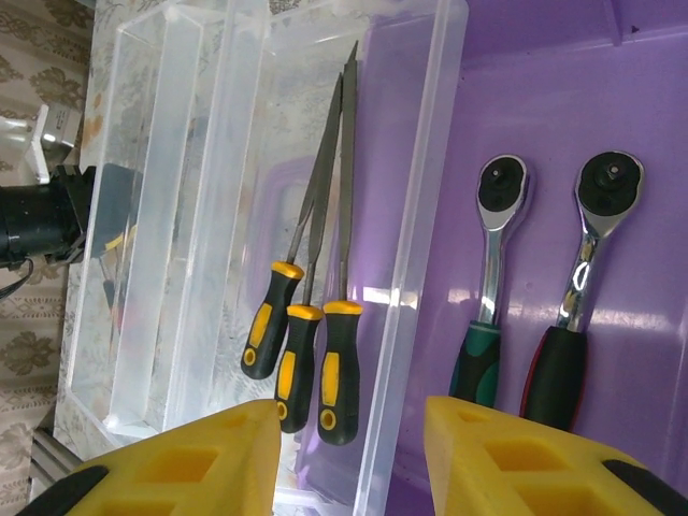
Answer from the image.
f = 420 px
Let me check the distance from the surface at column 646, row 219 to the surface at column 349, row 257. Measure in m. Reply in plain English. Looks like 0.134 metres.
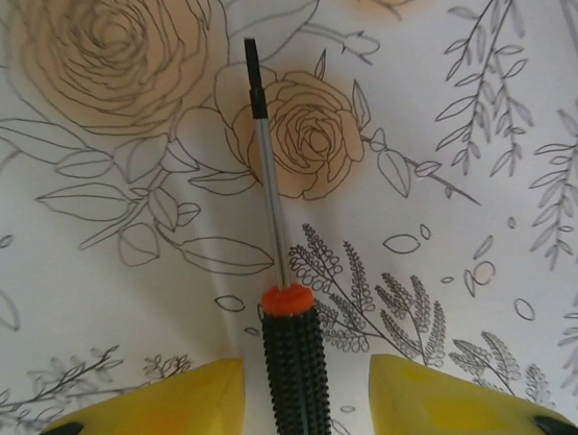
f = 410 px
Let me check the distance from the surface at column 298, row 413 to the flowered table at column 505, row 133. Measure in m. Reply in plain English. Looks like 0.079 metres.
